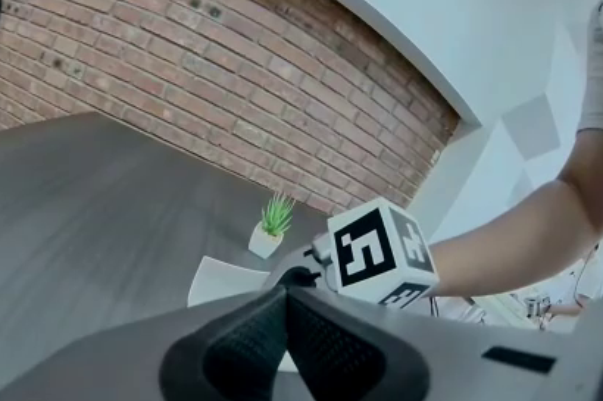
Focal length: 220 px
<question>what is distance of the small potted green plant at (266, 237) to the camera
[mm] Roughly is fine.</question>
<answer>It's 383 mm away.</answer>
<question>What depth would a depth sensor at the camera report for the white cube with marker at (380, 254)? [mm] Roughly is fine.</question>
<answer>Maybe 143 mm.</answer>
